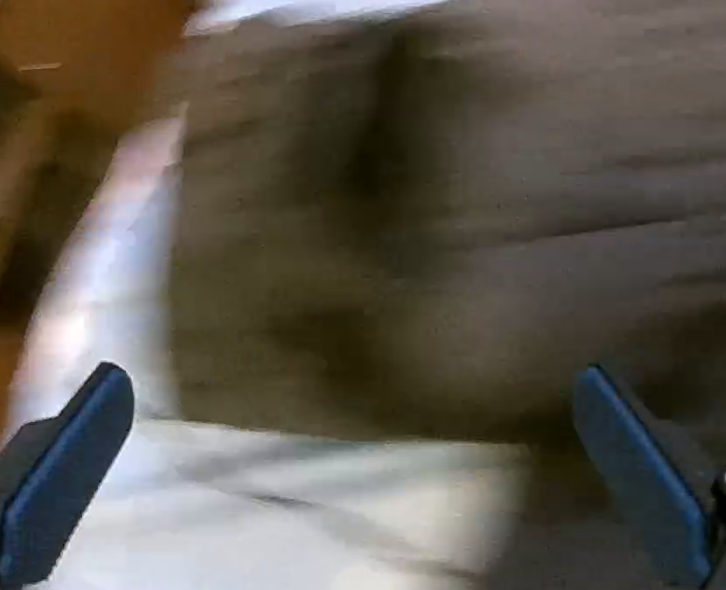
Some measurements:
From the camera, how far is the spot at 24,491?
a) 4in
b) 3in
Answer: b) 3in
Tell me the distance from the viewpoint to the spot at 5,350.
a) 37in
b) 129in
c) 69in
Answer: a) 37in
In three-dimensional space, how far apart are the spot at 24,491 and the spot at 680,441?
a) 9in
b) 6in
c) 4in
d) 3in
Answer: c) 4in
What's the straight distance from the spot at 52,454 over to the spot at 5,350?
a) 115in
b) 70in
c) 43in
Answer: c) 43in
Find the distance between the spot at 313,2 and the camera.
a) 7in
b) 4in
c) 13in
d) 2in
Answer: c) 13in
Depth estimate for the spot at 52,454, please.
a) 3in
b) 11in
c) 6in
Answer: a) 3in
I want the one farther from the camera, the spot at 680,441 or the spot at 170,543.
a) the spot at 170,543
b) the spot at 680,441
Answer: a) the spot at 170,543
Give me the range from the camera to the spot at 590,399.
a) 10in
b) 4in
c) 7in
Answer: b) 4in
